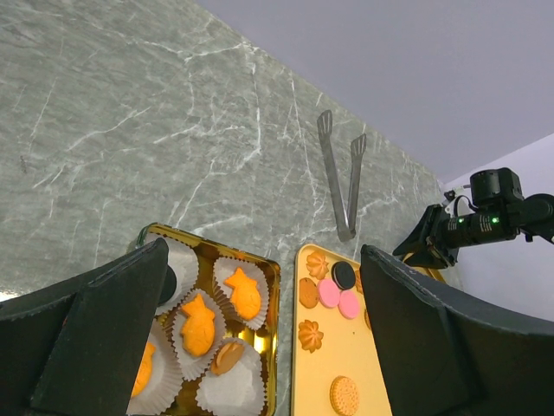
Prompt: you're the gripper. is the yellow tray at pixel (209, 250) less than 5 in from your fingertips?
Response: no

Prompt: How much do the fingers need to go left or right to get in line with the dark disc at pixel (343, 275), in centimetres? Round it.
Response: 11 cm right

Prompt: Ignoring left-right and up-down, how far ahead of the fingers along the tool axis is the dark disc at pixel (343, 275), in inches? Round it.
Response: 7 in

